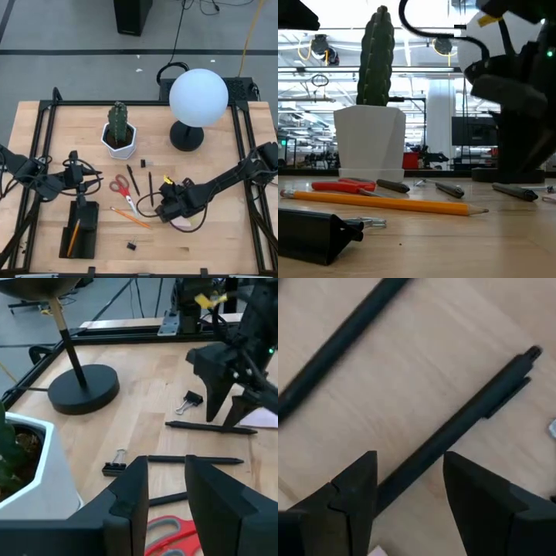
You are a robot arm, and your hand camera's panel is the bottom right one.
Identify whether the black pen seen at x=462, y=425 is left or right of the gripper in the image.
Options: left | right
right
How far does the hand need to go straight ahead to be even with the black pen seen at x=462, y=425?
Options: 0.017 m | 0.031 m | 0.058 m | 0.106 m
0.017 m
